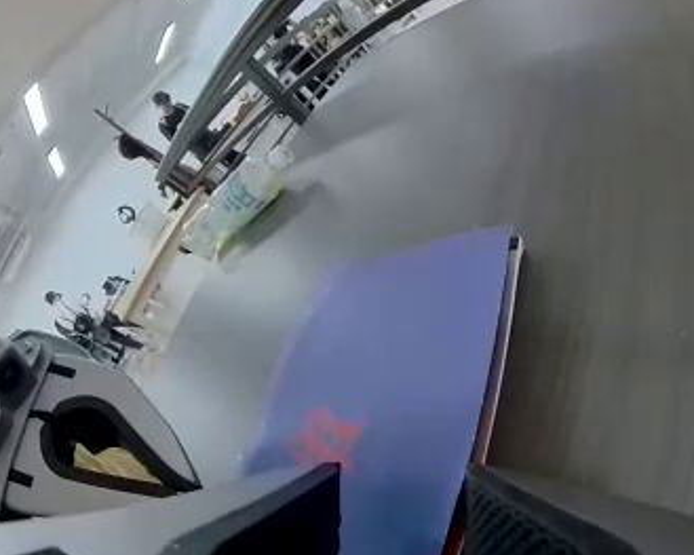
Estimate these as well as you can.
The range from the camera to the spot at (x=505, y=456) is 9.0 cm.
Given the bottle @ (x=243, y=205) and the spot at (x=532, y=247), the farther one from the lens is the bottle @ (x=243, y=205).
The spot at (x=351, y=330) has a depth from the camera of 15.8 cm.
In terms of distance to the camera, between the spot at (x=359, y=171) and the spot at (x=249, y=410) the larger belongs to the spot at (x=359, y=171).
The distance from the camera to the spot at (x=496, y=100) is 22.2 cm.
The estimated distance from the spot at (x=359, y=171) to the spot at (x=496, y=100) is 14.2 cm.
